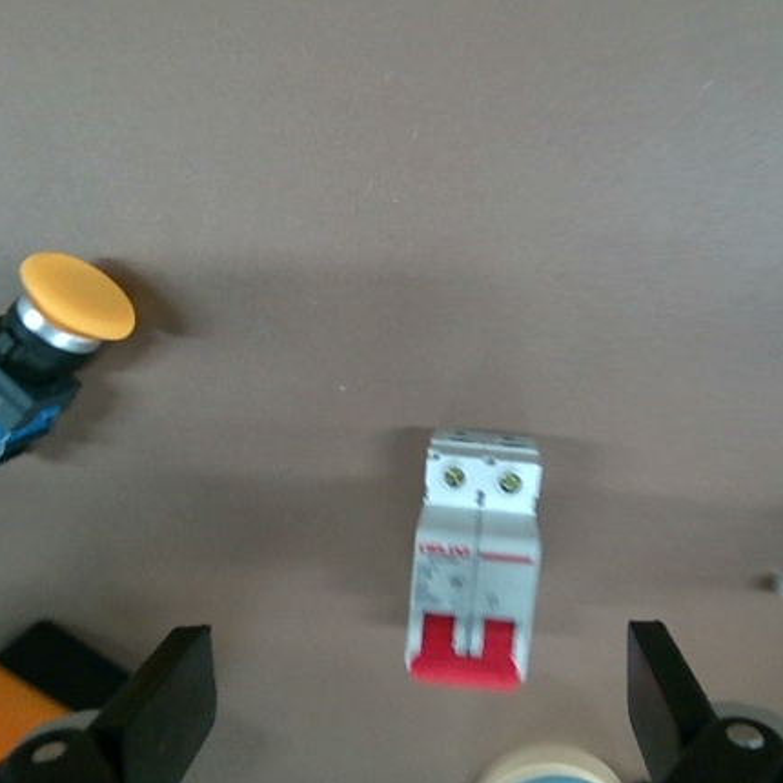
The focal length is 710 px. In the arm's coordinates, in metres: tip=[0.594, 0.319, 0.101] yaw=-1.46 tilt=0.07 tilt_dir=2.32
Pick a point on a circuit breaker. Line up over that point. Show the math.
Circuit breaker: pixel (474, 559)
Going straight down, the gripper lands at: (435, 565)
Error right in the picture ≈ 0.011 m
Error up in the picture ≈ 0.002 m
Picture right, in the arm's axes = (cos(yaw), sin(yaw)) = (cos(-1.46), sin(-1.46)) = (0.111, -0.994)
Picture up, in the arm's axes = (-sin(yaw), cos(yaw)) = (0.994, 0.111)
Move = error right · picture right + error up · picture up = 0.011 · (0.111, -0.994) + 0.002 · (0.994, 0.111) = (0.003, -0.011) m
Target = tip + move = (0.594, 0.319) + (0.003, -0.011) = (0.597, 0.308) m
Distance to move = √(0.003² + (-0.011)²) = 0.011 m
Lined up already (within 0.02 m)? 0.011 < 0.02, so yes
